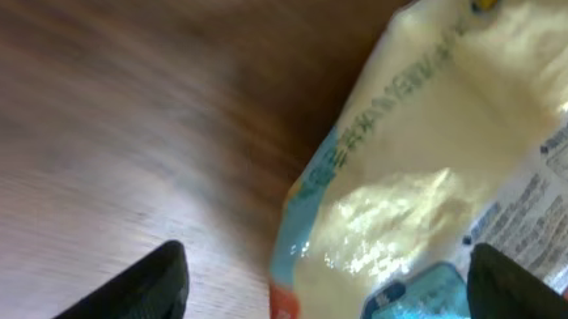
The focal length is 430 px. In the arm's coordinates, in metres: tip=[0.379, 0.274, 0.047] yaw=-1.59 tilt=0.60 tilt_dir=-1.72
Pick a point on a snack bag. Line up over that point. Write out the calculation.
Snack bag: at (529, 97)
Where the gripper would land: (229, 148)
Error right in the image: about 0.071 m
Error up in the image: about 0.020 m
Image right, in the arm's axes = (cos(yaw), sin(yaw)) = (cos(-1.59), sin(-1.59)) = (-0.019, -1.000)
Image up, in the arm's axes = (-sin(yaw), cos(yaw)) = (1.000, -0.019)
Move = error right * image right + error up * image up = 0.071 * (-0.019, -1.000) + 0.020 * (1.000, -0.019) = (0.019, -0.071) m
New position = tip + move = (0.379, 0.274) + (0.019, -0.071) = (0.398, 0.203) m
Length of the move = sqrt(0.019^2 + (-0.071)^2) = 0.073 m
Already lined up (within 0.02 m)? 0.073 >= 0.02, so no
